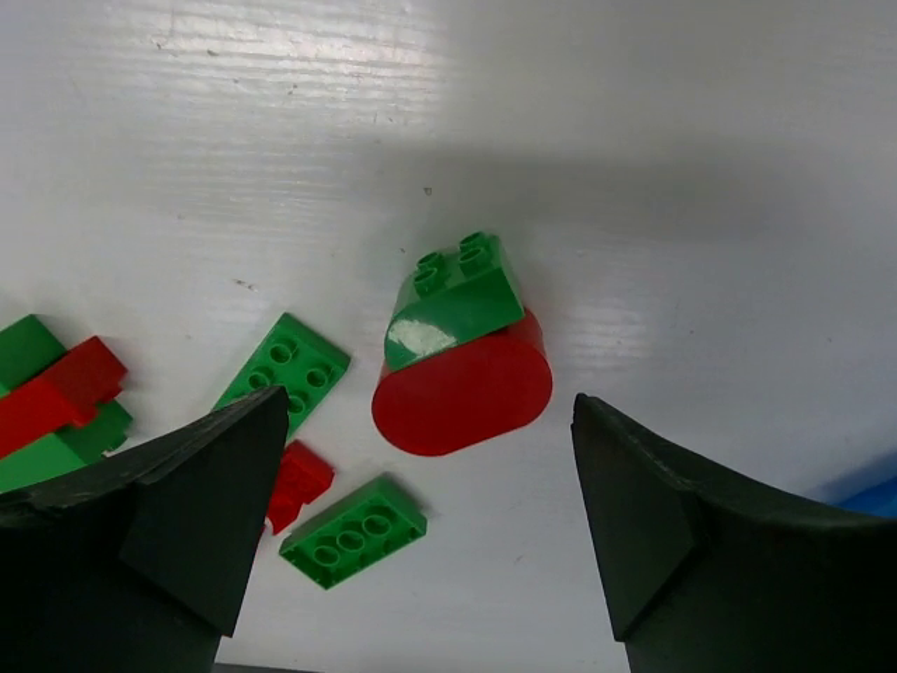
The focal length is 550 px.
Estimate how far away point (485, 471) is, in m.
0.240
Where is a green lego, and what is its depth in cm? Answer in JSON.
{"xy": [379, 519], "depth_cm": 24.8}
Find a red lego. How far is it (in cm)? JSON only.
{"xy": [60, 398], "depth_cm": 19.5}
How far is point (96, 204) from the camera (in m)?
0.192
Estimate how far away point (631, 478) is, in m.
0.099
